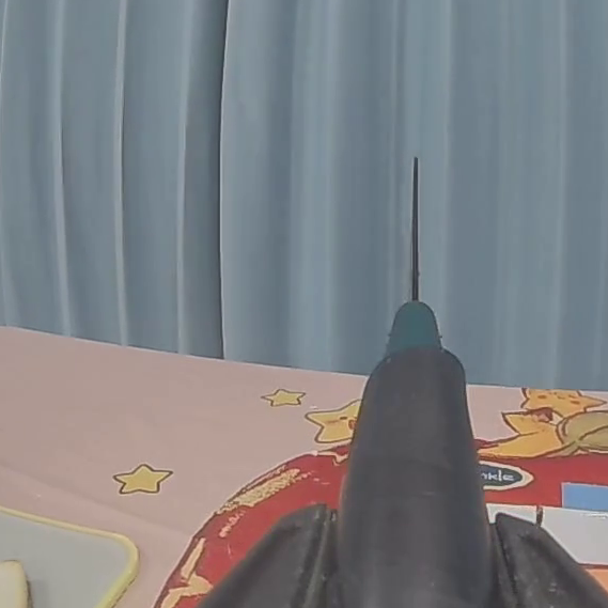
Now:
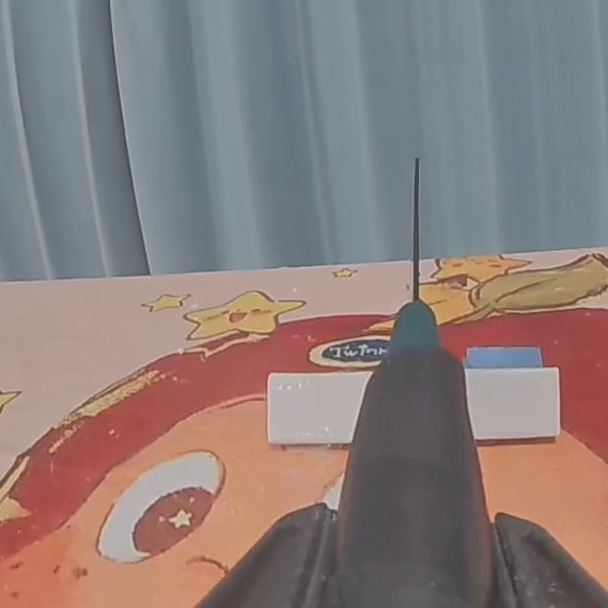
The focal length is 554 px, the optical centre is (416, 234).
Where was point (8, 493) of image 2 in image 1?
[193, 570]
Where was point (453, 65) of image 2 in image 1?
[534, 190]
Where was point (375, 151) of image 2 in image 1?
[451, 259]
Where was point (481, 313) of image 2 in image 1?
[569, 449]
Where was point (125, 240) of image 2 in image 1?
[204, 311]
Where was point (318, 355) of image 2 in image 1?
hidden
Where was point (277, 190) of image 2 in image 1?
[354, 282]
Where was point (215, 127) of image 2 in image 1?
[304, 215]
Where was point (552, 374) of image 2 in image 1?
out of view
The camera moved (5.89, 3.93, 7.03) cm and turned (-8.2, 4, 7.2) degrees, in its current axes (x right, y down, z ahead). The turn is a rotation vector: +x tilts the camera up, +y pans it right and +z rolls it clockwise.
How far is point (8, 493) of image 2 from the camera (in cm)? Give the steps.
In image 1: (193, 570)
Lens distortion: too large to triangulate
Estimated depth ~ 18.3 cm
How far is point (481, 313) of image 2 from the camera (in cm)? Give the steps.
In image 1: (569, 449)
Lens distortion: too large to triangulate
Estimated depth ~ 33.1 cm
